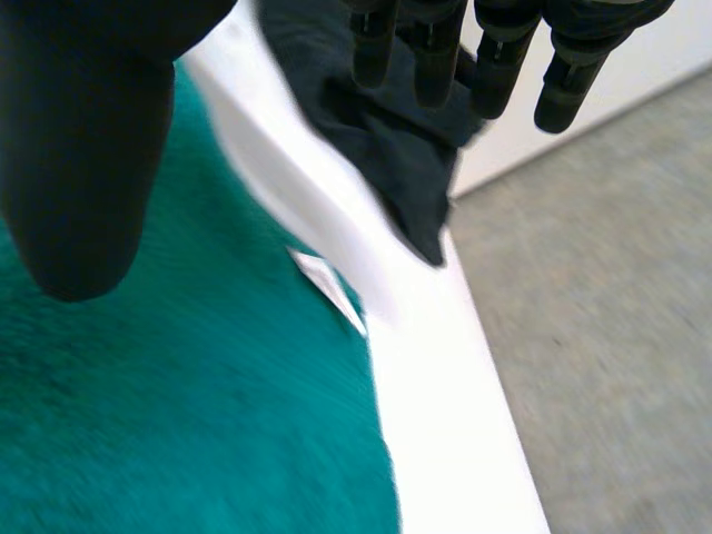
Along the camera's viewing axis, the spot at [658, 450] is 52.9 cm out.
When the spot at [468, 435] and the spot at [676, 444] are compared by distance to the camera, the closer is the spot at [468, 435].
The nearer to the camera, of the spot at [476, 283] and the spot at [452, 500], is the spot at [452, 500].
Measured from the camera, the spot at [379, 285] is 39.5 cm away.
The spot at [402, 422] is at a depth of 31.3 cm.
